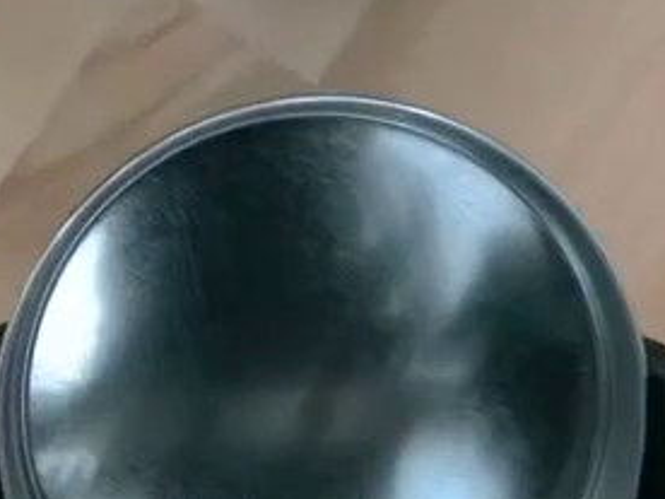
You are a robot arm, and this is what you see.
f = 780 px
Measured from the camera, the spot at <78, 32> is 172 mm away.
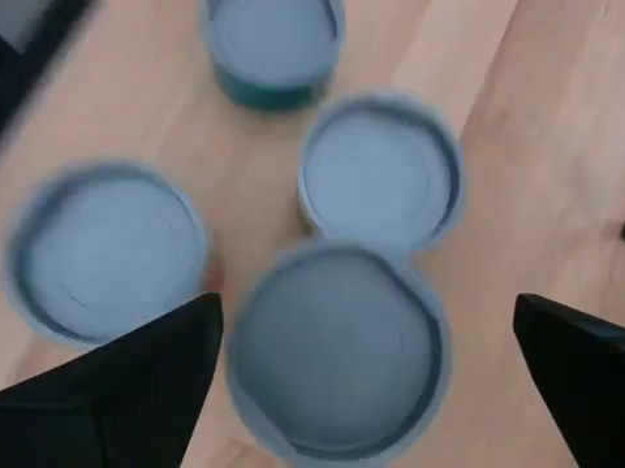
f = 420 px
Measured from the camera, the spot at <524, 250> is 215 mm away.
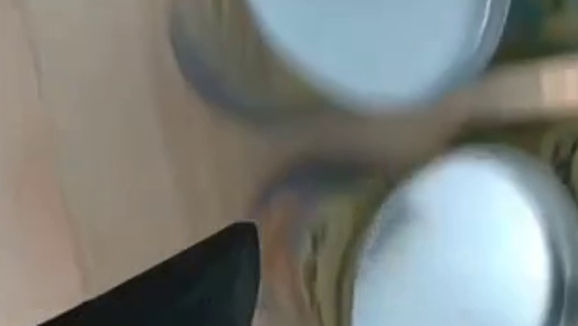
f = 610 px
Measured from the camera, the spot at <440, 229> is 148 mm away.
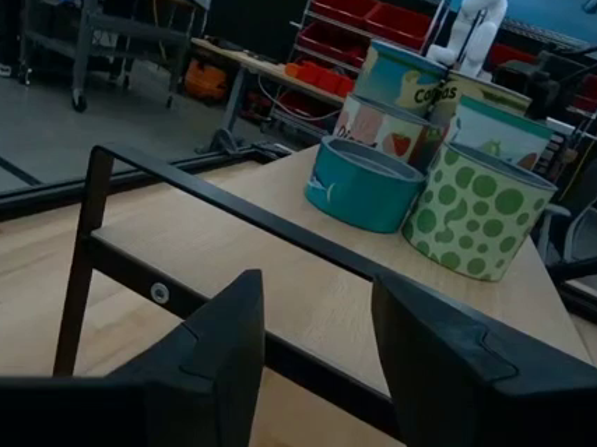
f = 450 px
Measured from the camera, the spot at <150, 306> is 351 mm away.
